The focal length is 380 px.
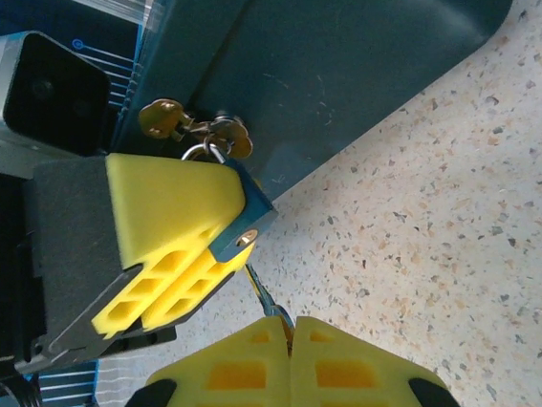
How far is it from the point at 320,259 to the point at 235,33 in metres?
0.12

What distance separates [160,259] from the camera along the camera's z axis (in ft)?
0.35

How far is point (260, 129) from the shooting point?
12.5 cm

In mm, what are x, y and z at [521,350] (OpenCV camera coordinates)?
(70, 41, 102)

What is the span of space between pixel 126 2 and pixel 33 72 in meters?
0.68

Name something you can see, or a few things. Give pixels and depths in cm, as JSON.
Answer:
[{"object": "dark-blue box", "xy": [360, 53], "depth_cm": 9.6}, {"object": "speckled desk", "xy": [456, 253], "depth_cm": 12.2}]

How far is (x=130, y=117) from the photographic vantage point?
0.386 feet

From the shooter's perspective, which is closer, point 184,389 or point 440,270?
point 184,389

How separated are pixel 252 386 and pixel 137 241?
51mm

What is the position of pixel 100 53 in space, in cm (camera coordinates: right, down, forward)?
(-31.9, -28.3, 70.7)

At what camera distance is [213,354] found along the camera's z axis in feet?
0.24

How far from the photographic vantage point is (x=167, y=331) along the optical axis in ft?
0.55

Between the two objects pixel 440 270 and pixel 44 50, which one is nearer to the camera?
pixel 440 270

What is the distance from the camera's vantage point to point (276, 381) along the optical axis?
6.3cm

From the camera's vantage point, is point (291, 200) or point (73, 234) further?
point (291, 200)

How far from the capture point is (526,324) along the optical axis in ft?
0.33

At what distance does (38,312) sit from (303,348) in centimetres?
9.5

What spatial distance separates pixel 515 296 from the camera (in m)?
0.10
